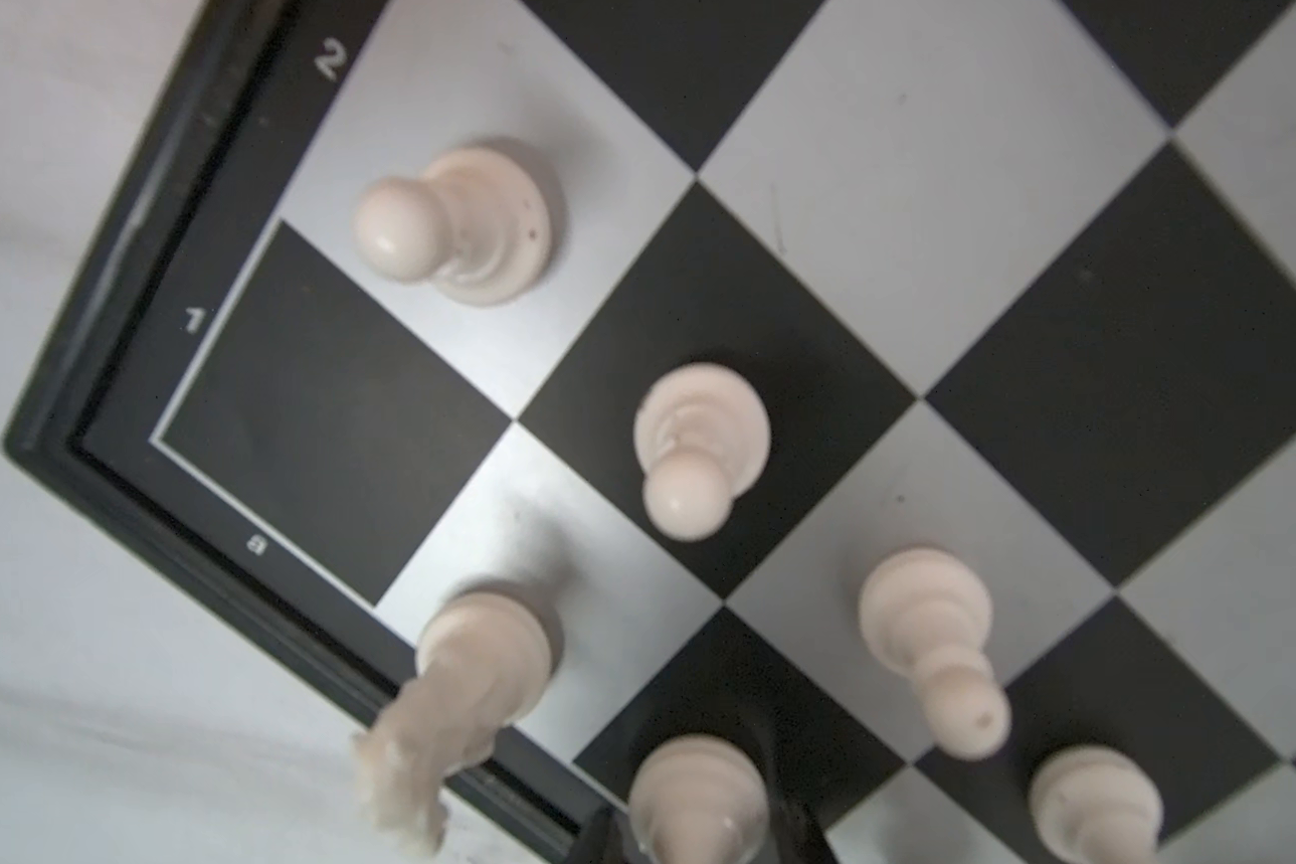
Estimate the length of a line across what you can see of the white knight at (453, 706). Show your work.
Physical span ≈ 3.0 cm
Opposite edges: (374, 823), (523, 605)
Span in pixels = sqrt((523 - 374)^2 + (823 - 605)^2) = 264 px
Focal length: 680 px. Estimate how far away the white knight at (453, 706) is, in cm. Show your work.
Distance = focal length * physical span / span in pixels = 680 * 3.0 / 264 = 7.7 cm
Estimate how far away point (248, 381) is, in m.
0.088
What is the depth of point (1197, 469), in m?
0.081
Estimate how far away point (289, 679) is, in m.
0.127
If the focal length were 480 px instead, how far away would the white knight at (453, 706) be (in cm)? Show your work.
Distance = focal length * physical span / span in pixels = 480 * 3.0 / 264 = 5.5 cm
